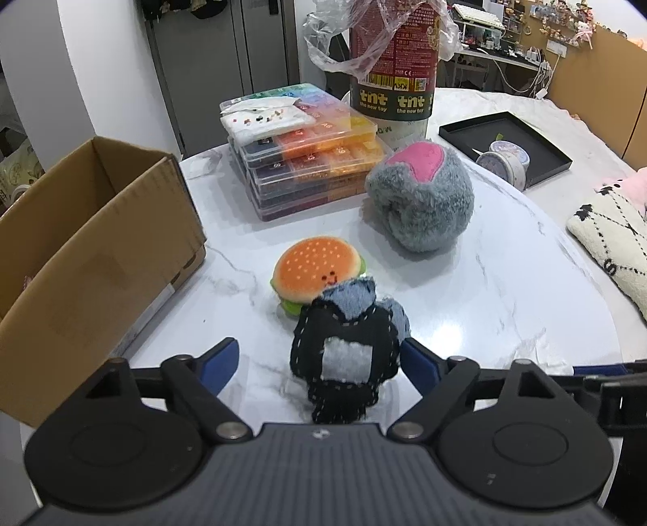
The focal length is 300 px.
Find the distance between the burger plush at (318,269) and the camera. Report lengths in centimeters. Estimated at 18.8 cm.
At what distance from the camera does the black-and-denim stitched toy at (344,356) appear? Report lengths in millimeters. It's about 144 mm away.
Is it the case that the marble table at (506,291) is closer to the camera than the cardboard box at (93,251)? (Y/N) N.
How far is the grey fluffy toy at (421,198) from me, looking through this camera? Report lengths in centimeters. Somewhere near 18.3 cm.
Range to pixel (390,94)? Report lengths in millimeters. Pixel (390,94) sits about 264 mm away.
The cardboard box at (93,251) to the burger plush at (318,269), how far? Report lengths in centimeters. Somewhere around 13.7 cm.
